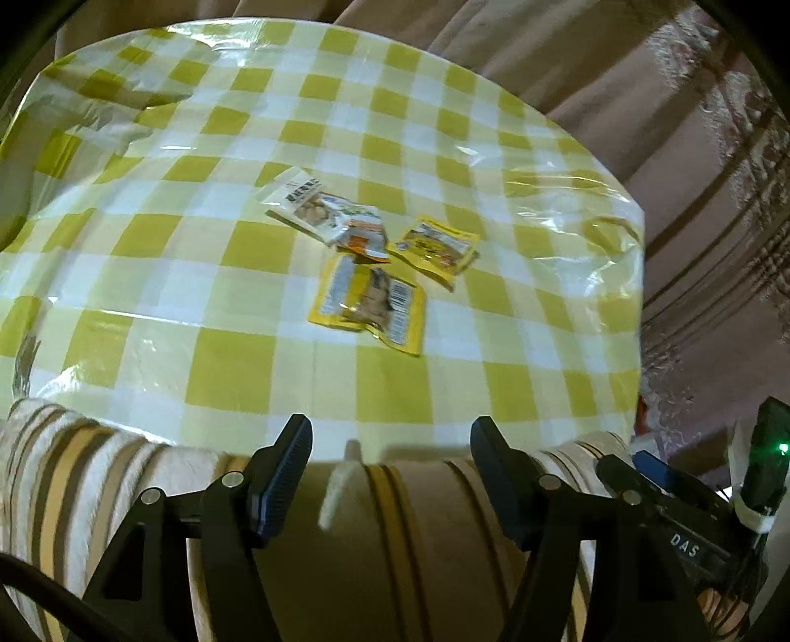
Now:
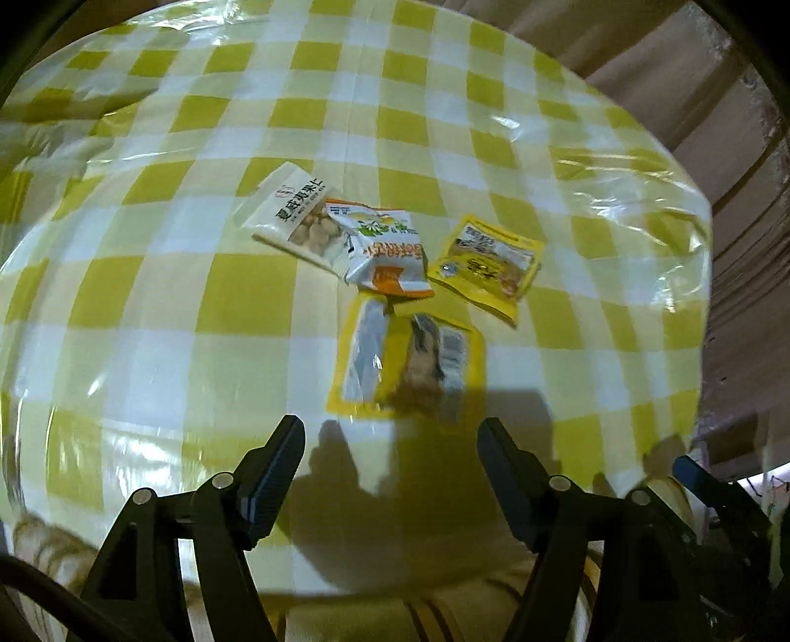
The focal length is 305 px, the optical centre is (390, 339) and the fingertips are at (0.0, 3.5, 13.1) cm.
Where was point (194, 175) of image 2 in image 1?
[221, 168]
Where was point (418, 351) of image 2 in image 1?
[374, 287]
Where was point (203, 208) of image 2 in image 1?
[228, 190]
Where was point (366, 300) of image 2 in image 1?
[342, 255]
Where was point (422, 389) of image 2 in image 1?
[375, 311]
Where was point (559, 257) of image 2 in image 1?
[498, 252]
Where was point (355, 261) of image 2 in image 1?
[337, 231]
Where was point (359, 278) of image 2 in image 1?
[338, 240]
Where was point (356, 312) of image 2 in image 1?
[334, 262]
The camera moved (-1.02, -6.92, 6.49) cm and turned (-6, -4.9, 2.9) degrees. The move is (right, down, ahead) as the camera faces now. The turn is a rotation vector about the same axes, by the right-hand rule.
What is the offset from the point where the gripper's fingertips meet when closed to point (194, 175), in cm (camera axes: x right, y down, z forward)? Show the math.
Match in image 1: (221, 168)
Lens distortion: too large to triangulate
Depth by eye ≈ 18.6 cm
Right of the camera ≈ -16.3 cm
Down from the camera ≈ -13.6 cm
Offset = (right, down, depth) - fingertips = (-16.3, -13.6, 18.6) - (0.0, 3.5, 13.1) = (-16.3, -17.1, 5.5) cm
If I closed now, would that point be between the fingertips? no
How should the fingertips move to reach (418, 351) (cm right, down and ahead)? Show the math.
Match in image 1: (374, 287)
Lens distortion: small
With the camera's turn undone = (374, 287) rotated by (6, 4.9, -2.9) degrees = (397, 254)
Shift in y = 254 - 351 = -97 px
Pixels from centre = 254 - 339 = -85 px
Depth = (focal length × move down - pixels from centre × move ahead) / shift = (305 × (-6.92) - (-85) × 6.49) / (-97) = (-2110.6 - (-551.65)) / (-97) = -1558.95 / (-97) = 16.1 cm
Right of the camera = (x - centre x) × depth / focal length = (418 - 390) × 16.1 / 305 = 1.5 cm
Down from the camera = (y - centre y) × depth / focal length = (351 - 339) × 16.1 / 305 = 0.6 cm
Offset = (right, down, depth) - fingertips = (1.5, 0.6, 16.1) - (0.0, 3.5, 13.1) = (1.5, -2.9, 3.0) cm
If I closed now, would that point be between the fingertips? no
